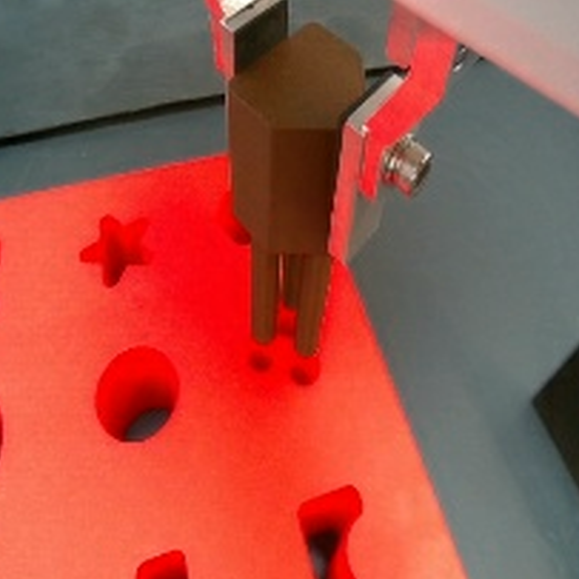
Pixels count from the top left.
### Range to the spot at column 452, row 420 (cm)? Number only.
26.2

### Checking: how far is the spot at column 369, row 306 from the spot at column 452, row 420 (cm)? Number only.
7.1

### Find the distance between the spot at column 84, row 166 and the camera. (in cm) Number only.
32.6

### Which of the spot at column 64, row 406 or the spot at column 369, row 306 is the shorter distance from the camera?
spot at column 64, row 406

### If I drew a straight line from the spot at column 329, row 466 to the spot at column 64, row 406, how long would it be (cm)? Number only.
11.6

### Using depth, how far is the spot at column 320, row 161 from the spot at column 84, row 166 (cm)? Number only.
25.8

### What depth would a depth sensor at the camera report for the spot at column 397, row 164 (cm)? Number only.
11.5

